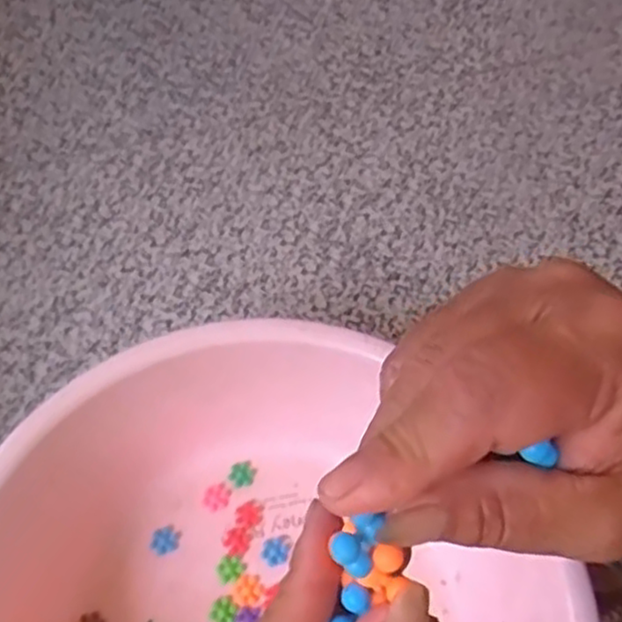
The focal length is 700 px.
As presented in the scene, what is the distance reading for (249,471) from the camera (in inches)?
29.01

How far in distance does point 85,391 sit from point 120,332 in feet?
0.727

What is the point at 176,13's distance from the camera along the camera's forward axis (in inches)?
46.27

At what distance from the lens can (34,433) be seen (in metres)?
0.596

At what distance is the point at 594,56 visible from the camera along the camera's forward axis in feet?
3.727

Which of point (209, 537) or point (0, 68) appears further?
point (0, 68)

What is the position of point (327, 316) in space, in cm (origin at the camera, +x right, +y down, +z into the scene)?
(2.0, 0.6, 84.8)

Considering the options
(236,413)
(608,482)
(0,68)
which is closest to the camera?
(608,482)

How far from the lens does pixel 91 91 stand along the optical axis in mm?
1067

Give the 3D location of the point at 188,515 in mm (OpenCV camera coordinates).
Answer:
(-125, 209, 710)

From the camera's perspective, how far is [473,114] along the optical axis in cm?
105.5

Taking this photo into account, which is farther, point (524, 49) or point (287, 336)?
point (524, 49)

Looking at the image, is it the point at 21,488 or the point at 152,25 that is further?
the point at 152,25

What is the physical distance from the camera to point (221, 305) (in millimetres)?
852

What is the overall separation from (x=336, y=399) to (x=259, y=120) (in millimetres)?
516

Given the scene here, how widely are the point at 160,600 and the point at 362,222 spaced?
0.523m

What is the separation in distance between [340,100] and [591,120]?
37.7cm

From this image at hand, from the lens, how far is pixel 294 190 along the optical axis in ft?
3.161

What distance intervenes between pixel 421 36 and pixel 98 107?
530mm

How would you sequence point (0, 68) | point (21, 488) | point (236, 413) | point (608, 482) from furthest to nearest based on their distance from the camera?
point (0, 68), point (236, 413), point (21, 488), point (608, 482)

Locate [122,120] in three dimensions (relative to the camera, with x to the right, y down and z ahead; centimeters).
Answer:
(-27.7, -27.9, 103.3)

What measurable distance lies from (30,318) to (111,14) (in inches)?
23.89

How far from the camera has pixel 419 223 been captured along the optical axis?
93.8 centimetres
